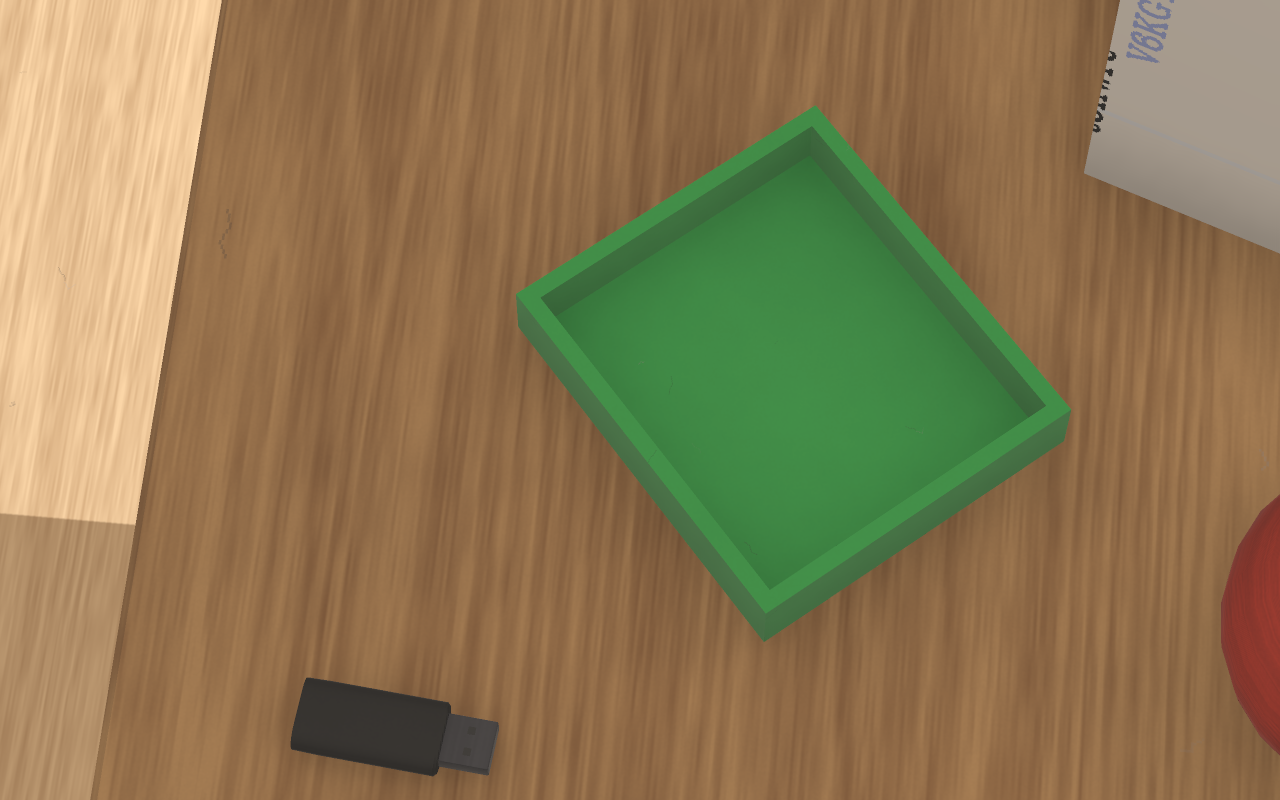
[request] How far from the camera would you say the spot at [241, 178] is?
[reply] From where the picture was taken, the spot at [241, 178] is about 95.7 centimeters away.
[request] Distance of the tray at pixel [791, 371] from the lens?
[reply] The estimated depth of the tray at pixel [791, 371] from the camera is 93.0 centimeters.
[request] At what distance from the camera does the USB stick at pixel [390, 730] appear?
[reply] The camera is separated from the USB stick at pixel [390, 730] by 88.5 centimeters.
